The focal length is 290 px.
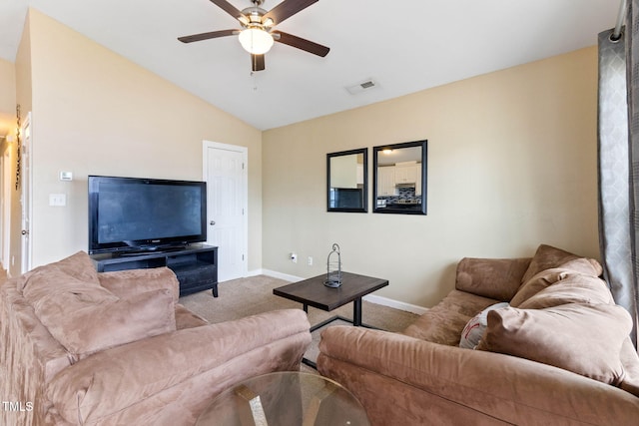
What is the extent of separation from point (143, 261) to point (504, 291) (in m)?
3.72

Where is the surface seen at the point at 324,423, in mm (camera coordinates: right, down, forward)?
(19, 723, 1012)

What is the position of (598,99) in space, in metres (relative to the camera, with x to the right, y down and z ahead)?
(1.87, -0.76, 1.97)

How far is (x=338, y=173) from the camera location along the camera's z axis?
13.2 ft

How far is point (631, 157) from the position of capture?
927 millimetres

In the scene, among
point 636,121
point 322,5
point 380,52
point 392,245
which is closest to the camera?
point 636,121

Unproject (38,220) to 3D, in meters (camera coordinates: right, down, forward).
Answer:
(-2.84, 0.08, 2.97)

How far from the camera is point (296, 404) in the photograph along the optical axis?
1.09m

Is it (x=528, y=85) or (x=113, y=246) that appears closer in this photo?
(x=528, y=85)

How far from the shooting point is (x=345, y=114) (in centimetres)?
392

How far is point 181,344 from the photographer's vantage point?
99 centimetres

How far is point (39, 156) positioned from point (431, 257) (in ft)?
13.7

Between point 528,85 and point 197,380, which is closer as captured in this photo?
point 197,380

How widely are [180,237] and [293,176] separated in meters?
1.83

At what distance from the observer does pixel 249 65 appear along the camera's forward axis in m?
3.29

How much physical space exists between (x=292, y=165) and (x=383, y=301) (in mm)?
2418

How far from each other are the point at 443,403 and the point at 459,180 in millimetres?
2506

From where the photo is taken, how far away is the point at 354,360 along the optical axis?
1.11 m

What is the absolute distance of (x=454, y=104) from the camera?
9.89 feet

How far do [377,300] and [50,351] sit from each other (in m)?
3.17

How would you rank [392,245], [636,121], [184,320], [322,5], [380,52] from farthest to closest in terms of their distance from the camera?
1. [392,245]
2. [380,52]
3. [322,5]
4. [184,320]
5. [636,121]

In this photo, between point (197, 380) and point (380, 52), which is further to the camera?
point (380, 52)

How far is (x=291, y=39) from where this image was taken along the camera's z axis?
2.21 m
